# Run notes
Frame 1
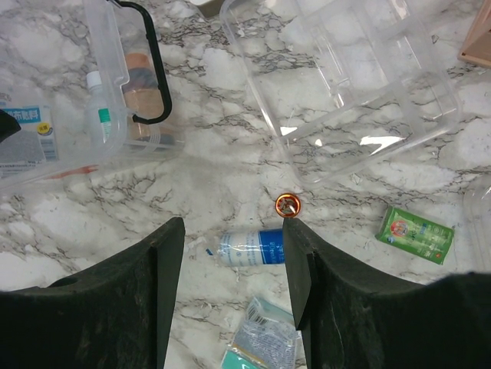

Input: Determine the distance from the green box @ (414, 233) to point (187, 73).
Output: 278 mm
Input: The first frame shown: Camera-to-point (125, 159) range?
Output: 346 mm
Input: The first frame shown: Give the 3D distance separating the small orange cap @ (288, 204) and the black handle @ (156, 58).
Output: 185 mm
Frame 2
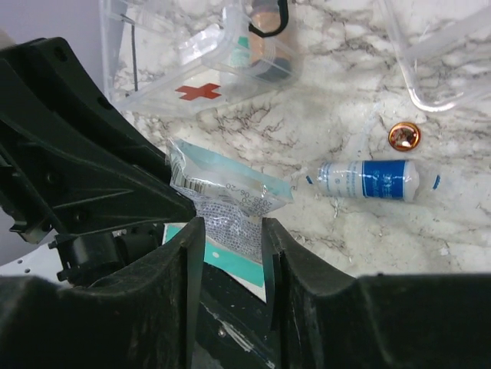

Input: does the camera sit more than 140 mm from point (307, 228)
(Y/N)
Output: Y
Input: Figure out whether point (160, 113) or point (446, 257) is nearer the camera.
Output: Point (446, 257)
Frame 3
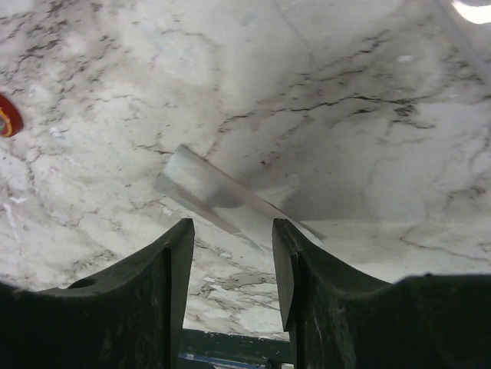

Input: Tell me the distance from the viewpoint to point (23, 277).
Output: 332 mm
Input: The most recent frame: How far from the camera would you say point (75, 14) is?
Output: 116 mm
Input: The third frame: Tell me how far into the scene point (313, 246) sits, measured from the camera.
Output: 103 mm
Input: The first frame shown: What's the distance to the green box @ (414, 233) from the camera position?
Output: 266 mm
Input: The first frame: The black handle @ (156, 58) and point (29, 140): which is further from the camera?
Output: Point (29, 140)
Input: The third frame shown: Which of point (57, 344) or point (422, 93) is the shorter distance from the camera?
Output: Point (57, 344)
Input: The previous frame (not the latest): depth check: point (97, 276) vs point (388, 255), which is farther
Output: Point (97, 276)
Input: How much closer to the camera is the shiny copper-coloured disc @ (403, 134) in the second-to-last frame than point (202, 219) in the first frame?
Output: 74 mm
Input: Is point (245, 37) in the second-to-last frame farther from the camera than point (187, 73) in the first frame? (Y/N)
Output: N
